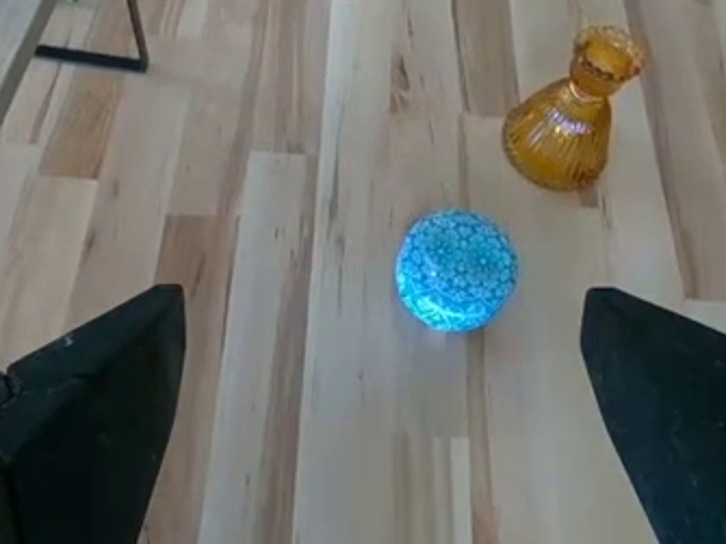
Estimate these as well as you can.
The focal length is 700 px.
Right now, the squat round blue patterned holder seen at <456, 261> is 271 millimeters from the gripper tips.
The remaining forward travel before the fingers are even with the amber candle holder seen at <558, 131> is 330 millimeters.
In the photo, the amber candle holder seen at <558, 131> is found to the right of the gripper.
